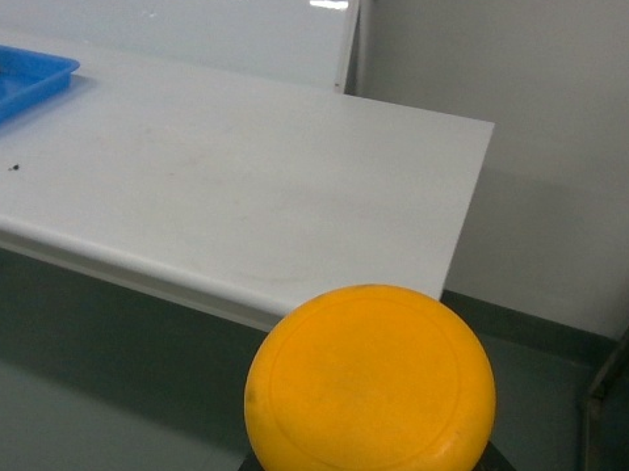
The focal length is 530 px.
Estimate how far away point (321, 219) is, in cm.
57.7
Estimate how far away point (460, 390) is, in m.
0.07
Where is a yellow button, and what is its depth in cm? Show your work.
Pixel: (370, 392)
Edge pixels: (246, 403), (494, 403)
Size in the image = 494 − 246 = 248 px
Actual size ≈ 3.6 cm
Distance from the camera = focal length × actual size ÷ size in the image = 530 × 3.6 ÷ 248 = 7.7 cm
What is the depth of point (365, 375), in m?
0.07
